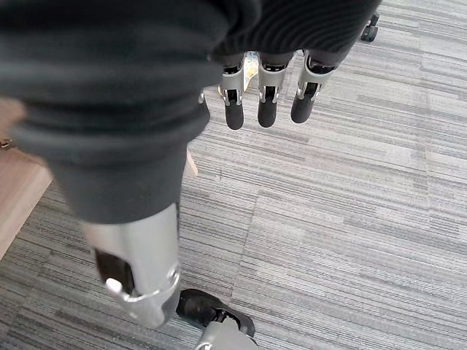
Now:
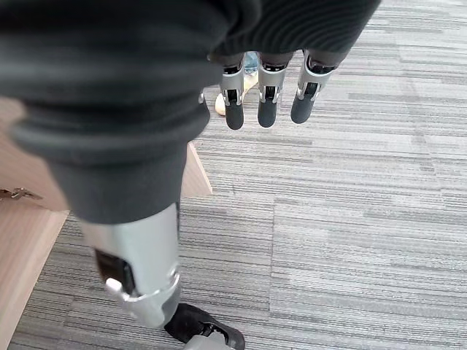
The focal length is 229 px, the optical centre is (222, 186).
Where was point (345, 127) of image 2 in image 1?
[346, 130]
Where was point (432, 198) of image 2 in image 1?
[417, 217]
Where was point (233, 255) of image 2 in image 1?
[207, 238]
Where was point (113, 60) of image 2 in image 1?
on the gripper
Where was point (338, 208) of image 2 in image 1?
[320, 211]
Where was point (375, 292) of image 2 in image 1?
[337, 298]
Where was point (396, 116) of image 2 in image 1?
[402, 127]
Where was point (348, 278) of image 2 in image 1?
[314, 279]
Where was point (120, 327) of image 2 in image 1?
[89, 286]
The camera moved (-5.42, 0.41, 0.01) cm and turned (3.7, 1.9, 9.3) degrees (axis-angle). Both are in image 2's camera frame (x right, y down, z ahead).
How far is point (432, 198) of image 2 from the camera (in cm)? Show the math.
In image 1: (417, 217)
Lens distortion: small
Without the rotation = (417, 217) rotated by (-3.7, -1.9, -9.3) degrees = (409, 200)
Shift in x = 409 - 432 = -23 px
Pixels from centre = 409 - 222 = 187 px
Depth = (focal length * move right - pixels from centre * move ahead) / shift = (229 * (-5.42) - 187 * 0.01) / (-23) = (-1241.18 - 1.87) / (-23) = -1243.05 / (-23) = 54.0 cm
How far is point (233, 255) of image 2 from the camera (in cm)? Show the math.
In image 1: (207, 238)
Lens distortion: small
Without the rotation = (207, 238) rotated by (-3.7, -1.9, -9.3) degrees = (209, 256)
Shift in x = 209 - 233 = -24 px
Pixels from centre = 209 - 222 = -13 px
Depth = (focal length * move right - pixels from centre * move ahead) / shift = (229 * (-5.42) - (-13) * 0.01) / (-24) = (-1241.18 - (-0.13)) / (-24) = -1241.05 / (-24) = 51.7 cm
